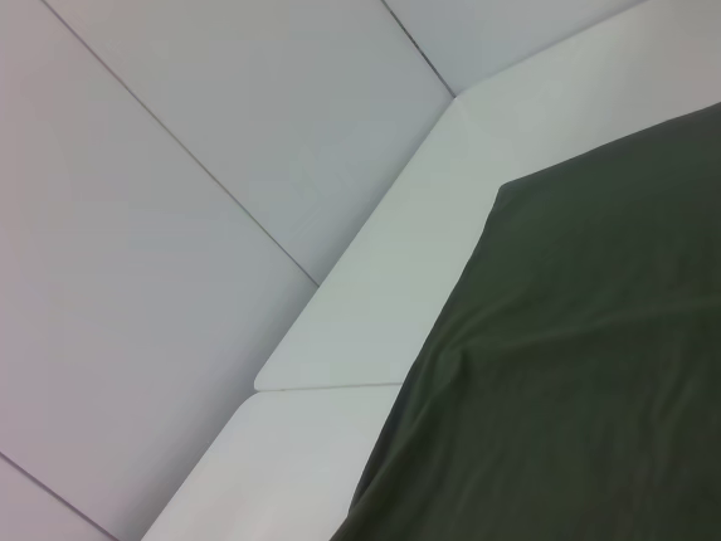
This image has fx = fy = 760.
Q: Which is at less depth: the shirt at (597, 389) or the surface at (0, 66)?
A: That would be the shirt at (597, 389).
